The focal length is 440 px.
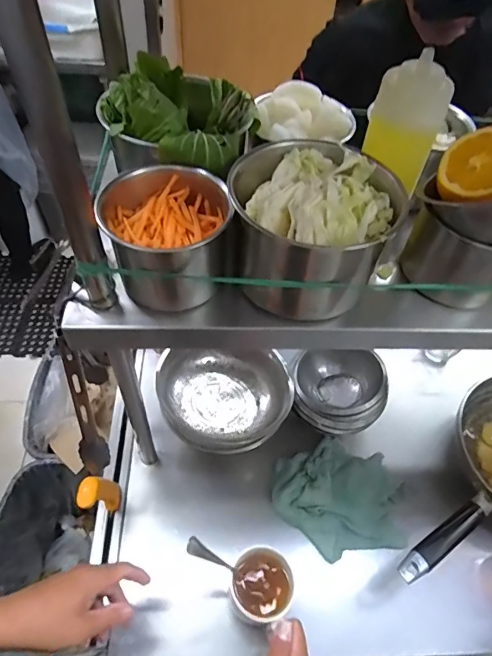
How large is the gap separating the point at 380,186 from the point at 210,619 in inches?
23.87

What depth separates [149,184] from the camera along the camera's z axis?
0.42 m

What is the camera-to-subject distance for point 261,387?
30.47 inches

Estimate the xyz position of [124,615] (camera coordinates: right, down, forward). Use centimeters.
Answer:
(-13.7, 32.4, 49.3)

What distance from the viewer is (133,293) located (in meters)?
0.42

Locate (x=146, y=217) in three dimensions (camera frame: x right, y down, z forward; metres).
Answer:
(-0.095, -0.106, 0.421)

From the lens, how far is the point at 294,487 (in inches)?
27.55

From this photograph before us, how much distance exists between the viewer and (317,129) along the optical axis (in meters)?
0.48

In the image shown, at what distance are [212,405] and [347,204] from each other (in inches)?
17.81

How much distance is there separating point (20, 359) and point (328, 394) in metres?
1.36

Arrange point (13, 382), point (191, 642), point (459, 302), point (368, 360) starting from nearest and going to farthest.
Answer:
point (459, 302), point (191, 642), point (368, 360), point (13, 382)

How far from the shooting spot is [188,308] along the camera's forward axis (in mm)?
426

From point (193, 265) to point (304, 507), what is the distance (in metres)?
0.47

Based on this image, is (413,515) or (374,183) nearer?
(374,183)

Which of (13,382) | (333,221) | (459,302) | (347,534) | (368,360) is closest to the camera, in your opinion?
(333,221)

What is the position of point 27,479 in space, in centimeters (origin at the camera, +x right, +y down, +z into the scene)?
(-50.5, 35.0, 101.3)

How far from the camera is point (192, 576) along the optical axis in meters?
0.67

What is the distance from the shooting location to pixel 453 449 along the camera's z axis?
29.62 inches

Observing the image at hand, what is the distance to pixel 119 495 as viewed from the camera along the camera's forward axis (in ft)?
2.30

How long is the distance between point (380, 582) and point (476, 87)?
89.4 centimetres

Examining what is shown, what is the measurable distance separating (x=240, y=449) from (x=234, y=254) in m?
0.37

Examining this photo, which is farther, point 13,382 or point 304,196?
point 13,382

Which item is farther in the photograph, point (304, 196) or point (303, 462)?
point (303, 462)
